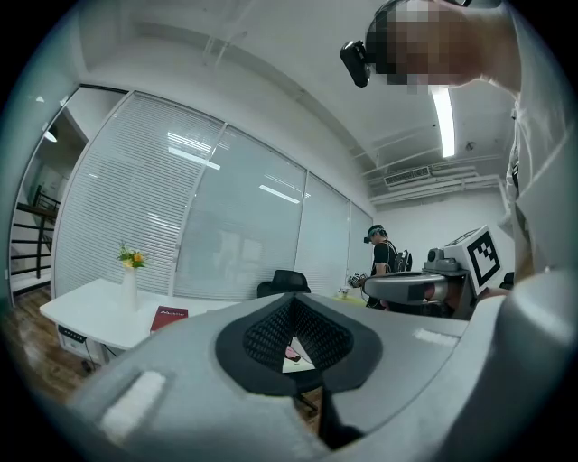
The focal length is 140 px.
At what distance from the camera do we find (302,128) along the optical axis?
1.69m

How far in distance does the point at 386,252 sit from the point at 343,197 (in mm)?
1240

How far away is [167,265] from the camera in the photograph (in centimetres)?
75.0

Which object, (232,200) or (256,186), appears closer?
(232,200)

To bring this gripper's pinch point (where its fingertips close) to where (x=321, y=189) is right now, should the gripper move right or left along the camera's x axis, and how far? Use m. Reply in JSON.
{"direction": "right", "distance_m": 0.422}

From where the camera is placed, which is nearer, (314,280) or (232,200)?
(232,200)

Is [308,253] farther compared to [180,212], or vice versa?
[308,253]

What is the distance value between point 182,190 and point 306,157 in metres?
1.47

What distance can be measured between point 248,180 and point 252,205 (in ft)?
0.80

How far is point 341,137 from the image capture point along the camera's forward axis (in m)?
2.22

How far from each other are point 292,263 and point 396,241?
2445mm

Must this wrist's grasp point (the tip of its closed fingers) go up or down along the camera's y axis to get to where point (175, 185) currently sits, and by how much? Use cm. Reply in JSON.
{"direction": "up", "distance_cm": 38.1}

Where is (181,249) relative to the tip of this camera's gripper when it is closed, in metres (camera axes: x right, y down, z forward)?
(-0.793, 0.097, 0.720)

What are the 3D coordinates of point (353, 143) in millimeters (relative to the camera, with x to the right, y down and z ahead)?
(1225, -1673, 2252)

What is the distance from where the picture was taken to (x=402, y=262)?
101.6 centimetres

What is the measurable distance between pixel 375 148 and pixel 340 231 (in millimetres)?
1731

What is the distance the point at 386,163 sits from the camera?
2.33 metres

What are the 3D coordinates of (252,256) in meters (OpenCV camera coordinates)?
(-0.333, 0.245, 1.156)

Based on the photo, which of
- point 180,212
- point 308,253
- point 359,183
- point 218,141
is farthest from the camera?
point 359,183

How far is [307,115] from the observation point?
1.80m

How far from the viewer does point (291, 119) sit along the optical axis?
1.58 metres

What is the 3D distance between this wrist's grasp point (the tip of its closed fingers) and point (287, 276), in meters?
1.13

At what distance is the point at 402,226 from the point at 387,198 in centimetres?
69.8

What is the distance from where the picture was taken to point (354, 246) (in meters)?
2.20

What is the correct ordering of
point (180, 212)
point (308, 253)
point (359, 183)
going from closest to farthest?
point (180, 212) < point (308, 253) < point (359, 183)

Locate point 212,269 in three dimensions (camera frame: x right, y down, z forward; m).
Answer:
(-0.604, 0.315, 0.952)

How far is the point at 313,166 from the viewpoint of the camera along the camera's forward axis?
174.1 cm
